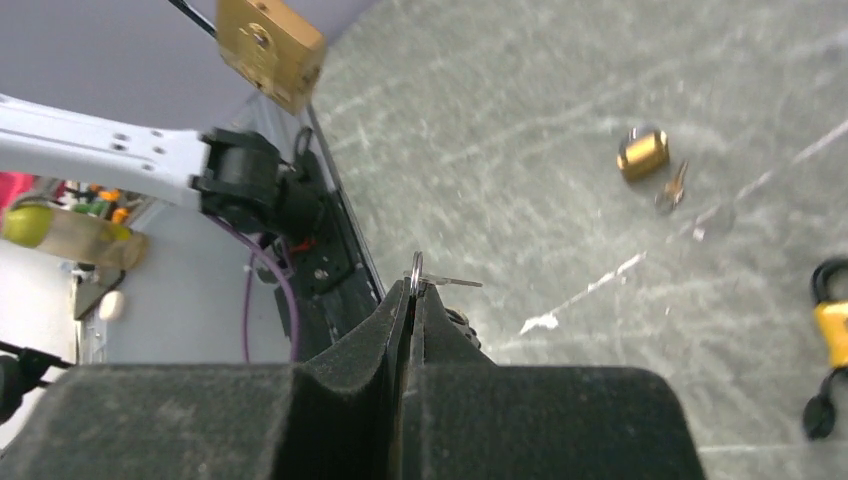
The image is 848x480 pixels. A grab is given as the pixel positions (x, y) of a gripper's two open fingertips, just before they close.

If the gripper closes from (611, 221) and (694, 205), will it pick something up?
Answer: No

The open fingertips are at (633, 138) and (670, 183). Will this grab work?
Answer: Yes

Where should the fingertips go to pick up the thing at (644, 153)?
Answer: [[614, 197], [675, 129]]

